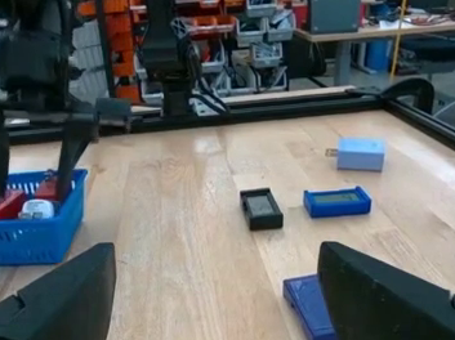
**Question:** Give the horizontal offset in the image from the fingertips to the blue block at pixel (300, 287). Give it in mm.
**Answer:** I'd say 83 millimeters to the right.

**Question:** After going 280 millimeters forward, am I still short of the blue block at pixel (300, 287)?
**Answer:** No.

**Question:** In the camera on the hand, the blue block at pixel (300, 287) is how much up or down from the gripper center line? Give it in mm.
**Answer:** Just 127 millimeters down.

